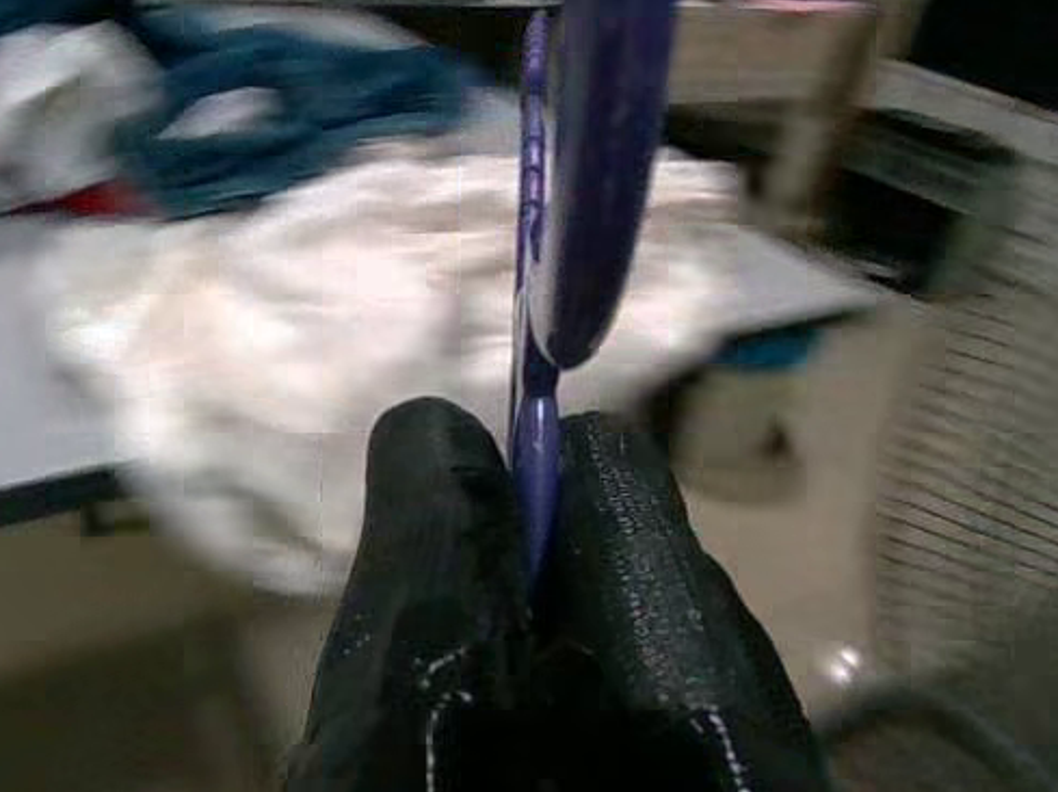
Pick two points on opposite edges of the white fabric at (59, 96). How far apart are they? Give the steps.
Physical size ≈ 8.8 cm
Opposite edges: (4, 175), (110, 25)
Size in pixels = √((110 - 4)² + (175 - 25)²) = 184 px
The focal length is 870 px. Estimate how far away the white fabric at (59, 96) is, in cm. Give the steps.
Depth = focal length × physical size / size in pixels = 870 × 8.8 / 184 = 41.6 cm
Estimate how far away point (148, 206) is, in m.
0.41
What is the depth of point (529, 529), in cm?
7.4
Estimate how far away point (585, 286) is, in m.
0.06
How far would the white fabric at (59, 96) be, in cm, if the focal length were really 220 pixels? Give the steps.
Depth = focal length × physical size / size in pixels = 220 × 8.8 / 184 = 10.5 cm
